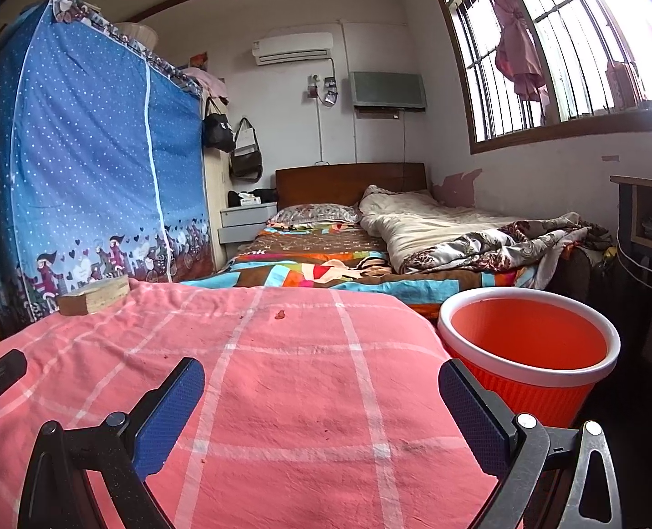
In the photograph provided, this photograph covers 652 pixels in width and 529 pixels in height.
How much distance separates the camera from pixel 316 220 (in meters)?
2.168

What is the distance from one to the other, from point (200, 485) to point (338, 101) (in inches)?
114.77

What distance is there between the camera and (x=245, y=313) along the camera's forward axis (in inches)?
12.44

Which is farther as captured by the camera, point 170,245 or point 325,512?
point 170,245

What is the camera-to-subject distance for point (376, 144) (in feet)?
8.323

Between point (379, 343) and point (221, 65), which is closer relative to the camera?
point (379, 343)

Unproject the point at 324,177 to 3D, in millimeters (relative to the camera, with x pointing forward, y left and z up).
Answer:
(2518, 8, 812)

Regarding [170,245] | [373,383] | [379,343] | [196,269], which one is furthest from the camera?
[196,269]

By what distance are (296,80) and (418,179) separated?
158.0 centimetres

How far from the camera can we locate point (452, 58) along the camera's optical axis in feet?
5.221

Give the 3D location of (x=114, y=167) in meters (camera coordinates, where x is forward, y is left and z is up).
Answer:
(0.835, 0.842, 0.406)

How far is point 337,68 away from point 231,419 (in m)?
3.046

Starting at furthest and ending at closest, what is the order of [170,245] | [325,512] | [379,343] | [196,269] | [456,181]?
[456,181] > [196,269] > [170,245] > [379,343] > [325,512]

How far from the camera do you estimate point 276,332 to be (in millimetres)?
255

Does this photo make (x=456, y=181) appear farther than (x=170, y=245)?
Yes

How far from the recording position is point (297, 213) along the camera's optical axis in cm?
220.4

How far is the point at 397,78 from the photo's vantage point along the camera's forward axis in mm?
2276

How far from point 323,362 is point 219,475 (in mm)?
118

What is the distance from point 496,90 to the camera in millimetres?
1305

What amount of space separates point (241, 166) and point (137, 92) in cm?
157.0

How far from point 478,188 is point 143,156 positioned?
2.024 m

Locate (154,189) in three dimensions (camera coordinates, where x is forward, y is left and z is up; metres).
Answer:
(1.132, 0.819, 0.373)

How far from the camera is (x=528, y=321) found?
38.5 cm
